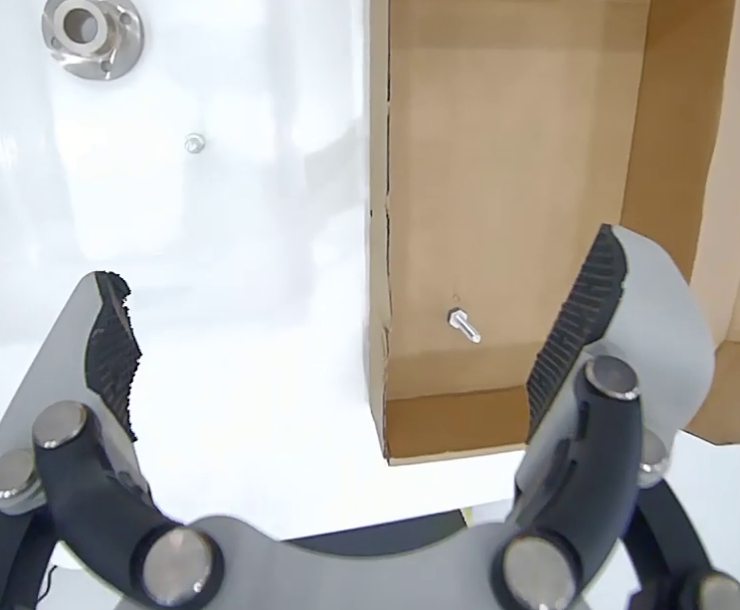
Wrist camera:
the surface at (516, 275) compared to the surface at (26, 281), nearer: The surface at (26, 281)
depth of the surface at (103, 246): 32 cm
Distance (the surface at (516, 275), the surface at (30, 291)): 35 cm
camera depth of the surface at (332, 164): 32 cm
closest between the surface at (30, 291) and the surface at (11, 101): The surface at (11, 101)
